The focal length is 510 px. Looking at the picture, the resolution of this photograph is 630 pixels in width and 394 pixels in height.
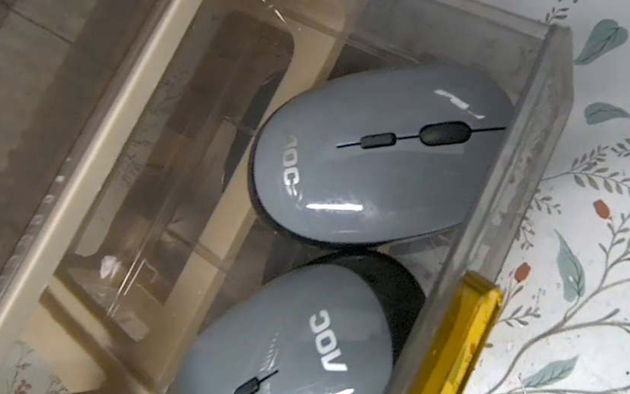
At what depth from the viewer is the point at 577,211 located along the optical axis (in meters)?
0.24

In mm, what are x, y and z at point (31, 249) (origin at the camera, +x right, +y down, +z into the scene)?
(-95, 16, 213)

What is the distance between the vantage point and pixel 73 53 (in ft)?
0.64

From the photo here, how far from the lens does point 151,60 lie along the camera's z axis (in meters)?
0.21

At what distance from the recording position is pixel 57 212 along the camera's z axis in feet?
0.69

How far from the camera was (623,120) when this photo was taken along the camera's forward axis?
0.23m

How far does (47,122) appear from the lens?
0.660 ft

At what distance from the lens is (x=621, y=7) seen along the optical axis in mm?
243

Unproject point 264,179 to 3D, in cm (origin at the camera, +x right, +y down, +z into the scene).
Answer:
(-1.8, -0.8, 21.8)

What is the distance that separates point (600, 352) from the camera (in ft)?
0.73

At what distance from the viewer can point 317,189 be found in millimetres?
204
